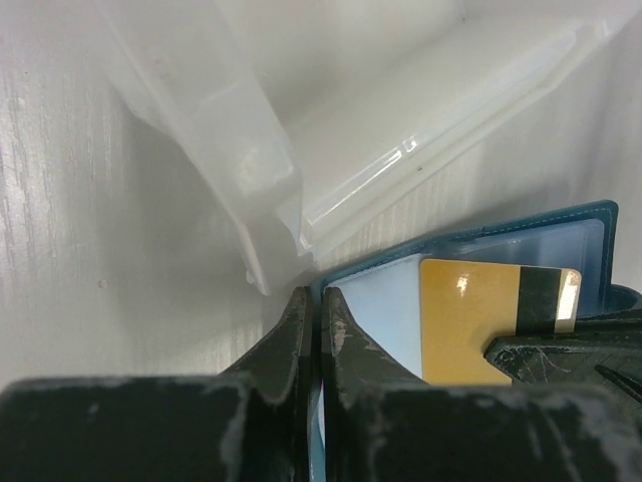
<question>How far does the camera sit from the spot at (607, 309) in centimetres? No need to be exact. Reply in plain English.</question>
<answer>It's roughly 18 cm from the lens.</answer>
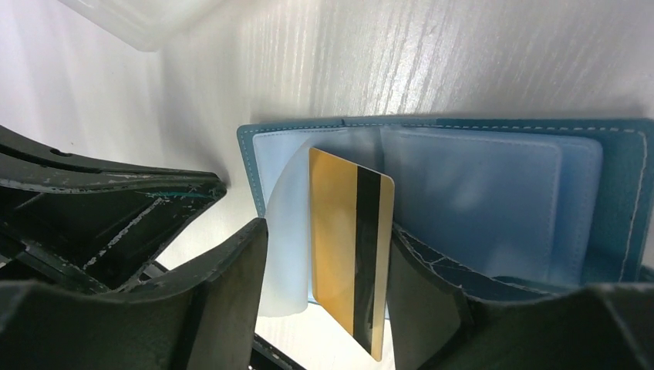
<question>How far does the camera sit from the spot at (79, 115) in centimetres? No need to be exact. Reply in plain English.</question>
<answer>It's roughly 28 cm from the lens.</answer>
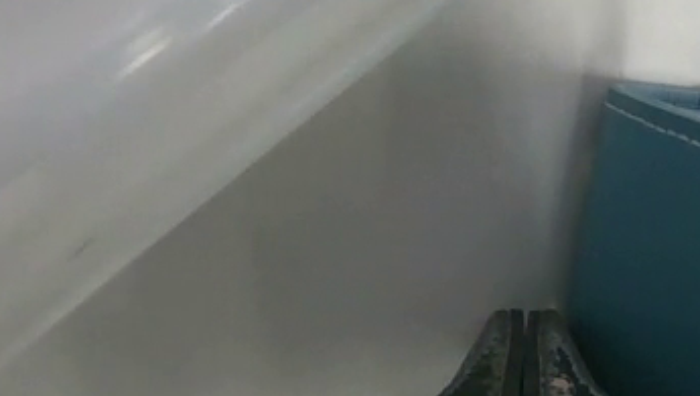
<question>How far does the camera sit from the spot at (29, 240) in centimetres? No need to be exact. Reply in plain English.</question>
<answer>It's roughly 11 cm from the lens.</answer>
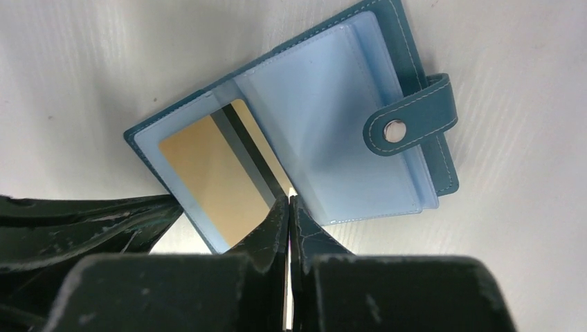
<question>How far does the camera sit from the spot at (381, 68) in centimetres? No need to be exact. Reply in plain English.</question>
<answer>It's roughly 13 cm from the lens.</answer>
